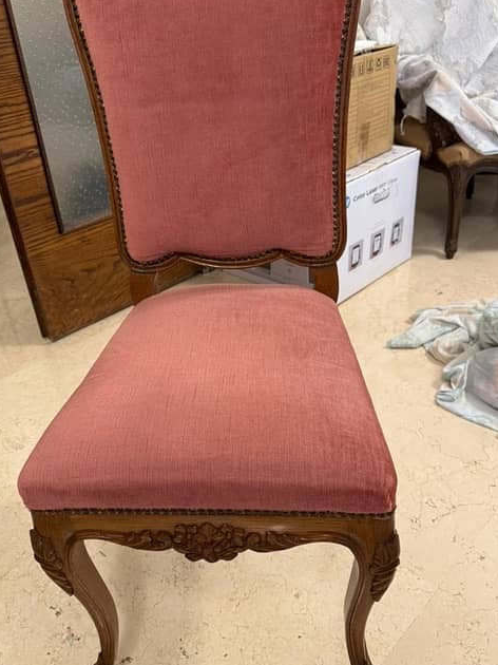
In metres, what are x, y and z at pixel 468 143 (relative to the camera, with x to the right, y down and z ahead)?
(0.77, -0.66, 2.21)

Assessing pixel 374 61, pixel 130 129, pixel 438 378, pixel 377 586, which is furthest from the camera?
pixel 374 61

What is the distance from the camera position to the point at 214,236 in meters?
1.13

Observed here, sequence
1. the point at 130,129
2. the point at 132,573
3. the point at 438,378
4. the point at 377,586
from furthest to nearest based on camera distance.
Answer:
the point at 438,378 > the point at 132,573 > the point at 130,129 > the point at 377,586

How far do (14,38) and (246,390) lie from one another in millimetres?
1306

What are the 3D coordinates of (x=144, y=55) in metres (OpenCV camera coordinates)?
(-0.17, -0.44, 1.00)

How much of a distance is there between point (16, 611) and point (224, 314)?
687 mm

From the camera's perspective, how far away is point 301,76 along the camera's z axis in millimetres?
1002

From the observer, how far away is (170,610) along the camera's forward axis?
1164mm

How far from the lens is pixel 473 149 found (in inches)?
87.4

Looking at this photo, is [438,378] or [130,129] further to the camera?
[438,378]

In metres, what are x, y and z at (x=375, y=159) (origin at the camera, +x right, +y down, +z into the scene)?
(0.43, -0.59, 2.16)

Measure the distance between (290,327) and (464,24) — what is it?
2.13 meters

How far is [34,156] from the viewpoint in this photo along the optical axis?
176 centimetres

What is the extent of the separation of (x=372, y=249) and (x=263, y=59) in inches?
48.7

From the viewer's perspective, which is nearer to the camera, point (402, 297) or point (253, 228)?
point (253, 228)

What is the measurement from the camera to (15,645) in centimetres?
112

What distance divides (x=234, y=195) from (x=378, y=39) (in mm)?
1682

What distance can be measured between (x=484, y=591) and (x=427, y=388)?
61cm

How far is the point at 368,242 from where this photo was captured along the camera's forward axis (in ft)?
6.95

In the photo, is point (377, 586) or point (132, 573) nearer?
point (377, 586)

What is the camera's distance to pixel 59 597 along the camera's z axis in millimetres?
1195

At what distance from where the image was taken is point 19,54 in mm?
1658
